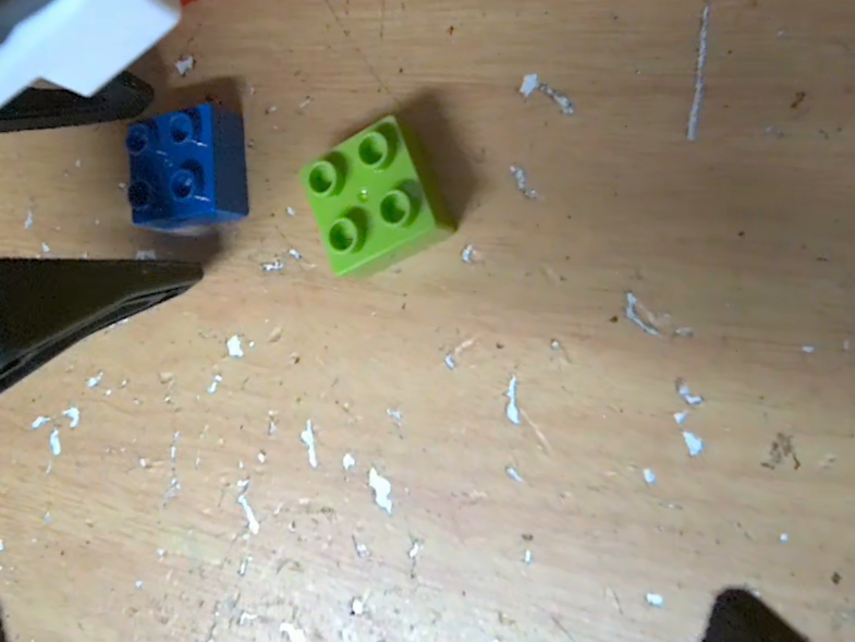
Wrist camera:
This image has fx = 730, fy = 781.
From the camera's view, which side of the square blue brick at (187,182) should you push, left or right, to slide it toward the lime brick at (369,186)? left
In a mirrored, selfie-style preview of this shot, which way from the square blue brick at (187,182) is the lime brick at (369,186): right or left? left
